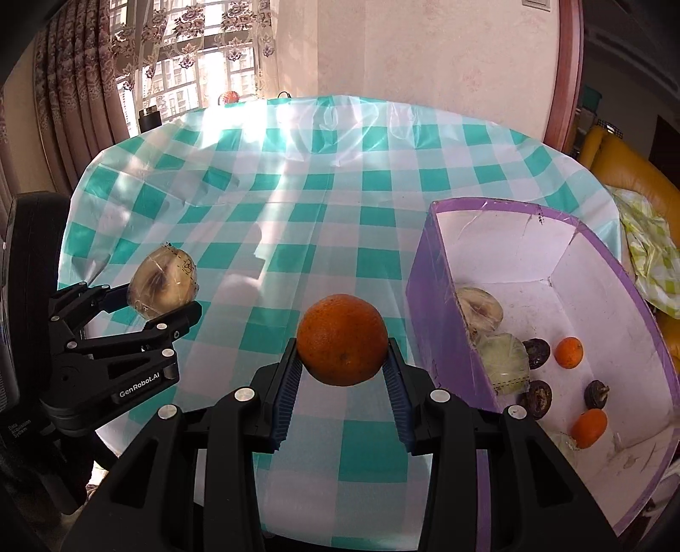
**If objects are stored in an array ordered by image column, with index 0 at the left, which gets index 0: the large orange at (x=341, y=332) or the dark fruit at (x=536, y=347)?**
the large orange

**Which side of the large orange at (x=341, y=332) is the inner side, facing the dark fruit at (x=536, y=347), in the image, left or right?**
right

